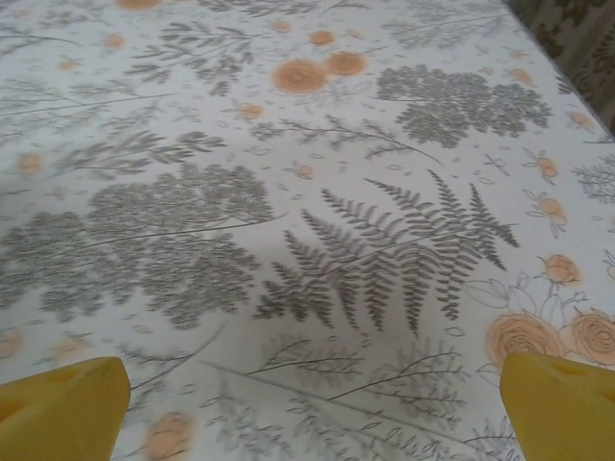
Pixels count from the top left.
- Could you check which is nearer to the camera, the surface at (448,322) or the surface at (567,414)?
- The surface at (567,414)
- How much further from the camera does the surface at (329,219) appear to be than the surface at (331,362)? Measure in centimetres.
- 4.2 cm
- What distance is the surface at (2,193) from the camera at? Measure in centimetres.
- 22.5 cm
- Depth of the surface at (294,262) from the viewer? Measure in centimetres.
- 20.7 cm
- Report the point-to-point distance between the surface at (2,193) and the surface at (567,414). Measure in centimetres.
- 28.5 cm
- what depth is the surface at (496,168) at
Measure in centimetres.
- 24.8 cm
